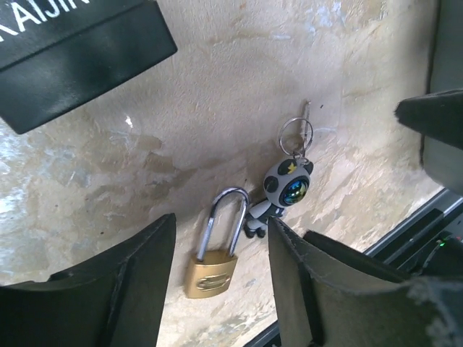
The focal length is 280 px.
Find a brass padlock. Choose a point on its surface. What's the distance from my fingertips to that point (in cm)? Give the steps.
Where the fingertips would meet: pixel (220, 222), depth ≈ 14.8 cm
Brass padlock: pixel (211, 267), depth ≈ 16.6 cm
Ahead = object depth − fingertip depth = 16.6 − 14.8 = 1.8 cm
Right of the fingertips ≈ -0.6 cm
Down from the fingertips ≈ 3.0 cm
Distance = √(ahead² + right² + down²) = √(1.8² + (-0.6)² + 3.0²) = 3.5 cm
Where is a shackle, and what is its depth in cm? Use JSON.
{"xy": [234, 189], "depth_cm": 16.2}
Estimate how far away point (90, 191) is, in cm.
12.4
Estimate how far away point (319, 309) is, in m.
0.061
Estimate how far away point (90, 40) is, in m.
0.079
